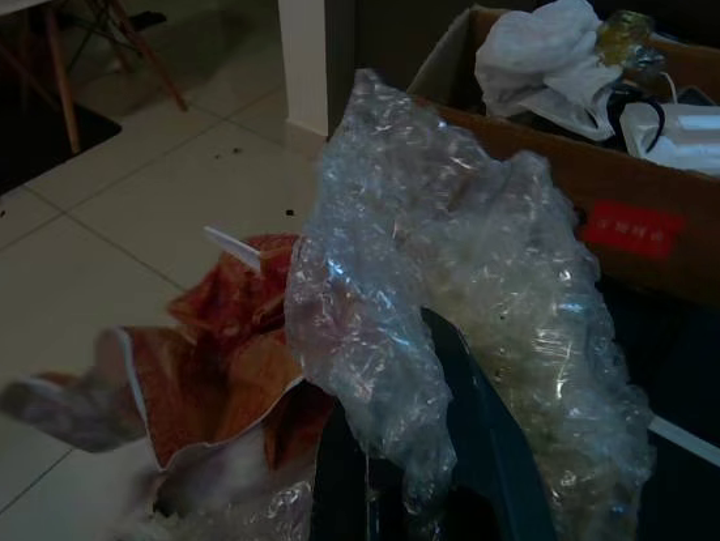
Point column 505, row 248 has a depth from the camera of 11.6 centimetres.
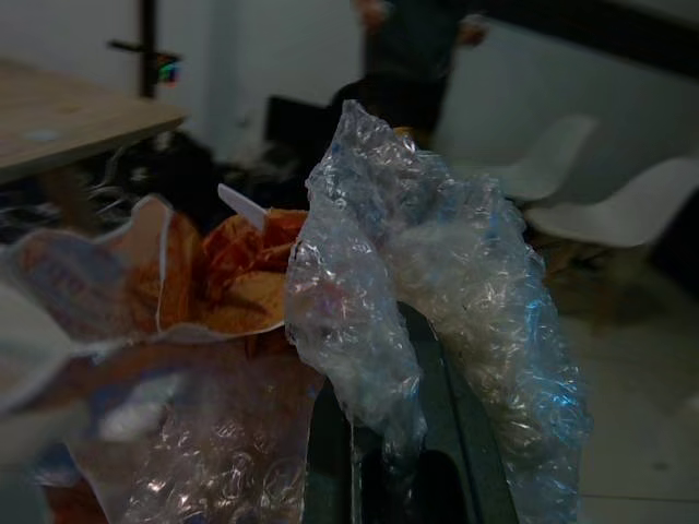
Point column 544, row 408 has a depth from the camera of 9.1 centimetres.
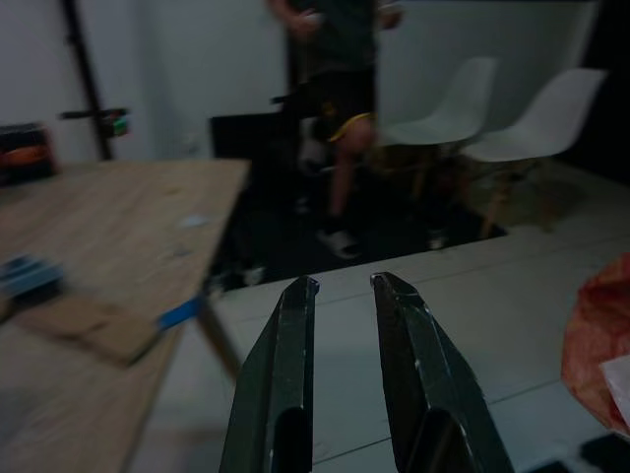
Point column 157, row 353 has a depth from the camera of 33.1 centimetres.
